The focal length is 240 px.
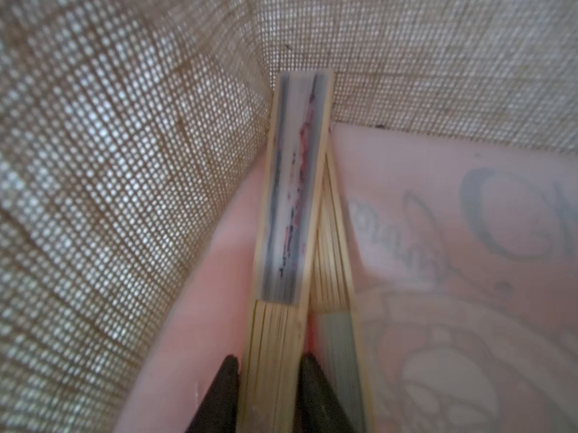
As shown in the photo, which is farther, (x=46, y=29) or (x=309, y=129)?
(x=309, y=129)

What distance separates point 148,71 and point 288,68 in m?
0.070

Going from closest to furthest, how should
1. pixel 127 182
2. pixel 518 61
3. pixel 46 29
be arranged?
pixel 46 29, pixel 127 182, pixel 518 61

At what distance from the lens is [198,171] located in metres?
0.105

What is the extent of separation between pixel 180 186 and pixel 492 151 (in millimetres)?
134

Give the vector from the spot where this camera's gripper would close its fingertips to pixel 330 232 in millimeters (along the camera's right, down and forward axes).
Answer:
(25, -47, 12)

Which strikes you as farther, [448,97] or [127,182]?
[448,97]

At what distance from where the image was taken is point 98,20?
0.060 metres

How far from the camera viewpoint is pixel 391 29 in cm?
10.0

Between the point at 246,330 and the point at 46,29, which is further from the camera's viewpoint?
the point at 246,330

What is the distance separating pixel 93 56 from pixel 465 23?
0.120 metres

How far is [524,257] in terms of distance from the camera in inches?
3.92

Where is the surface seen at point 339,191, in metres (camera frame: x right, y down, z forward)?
(0.023, -0.010, 0.115)

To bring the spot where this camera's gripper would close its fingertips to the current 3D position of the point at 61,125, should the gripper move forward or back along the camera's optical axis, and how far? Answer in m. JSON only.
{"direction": "back", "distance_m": 0.034}

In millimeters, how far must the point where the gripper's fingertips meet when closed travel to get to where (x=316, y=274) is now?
37

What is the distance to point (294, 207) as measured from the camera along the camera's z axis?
0.103m

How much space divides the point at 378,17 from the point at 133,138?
0.326ft

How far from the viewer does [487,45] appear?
0.097m

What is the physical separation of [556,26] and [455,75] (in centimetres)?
2.7

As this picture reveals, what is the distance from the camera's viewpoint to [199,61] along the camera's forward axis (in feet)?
0.293

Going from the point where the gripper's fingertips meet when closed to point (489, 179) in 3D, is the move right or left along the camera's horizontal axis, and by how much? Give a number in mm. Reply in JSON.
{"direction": "right", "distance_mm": 91}

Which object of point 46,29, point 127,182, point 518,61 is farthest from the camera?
point 518,61

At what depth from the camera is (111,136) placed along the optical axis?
6.8 cm

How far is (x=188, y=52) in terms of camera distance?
8.4 cm

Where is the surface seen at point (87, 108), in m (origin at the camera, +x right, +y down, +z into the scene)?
(-0.055, -0.027, 0.062)

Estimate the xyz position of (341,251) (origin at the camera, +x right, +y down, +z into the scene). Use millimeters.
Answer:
(21, 14, 103)
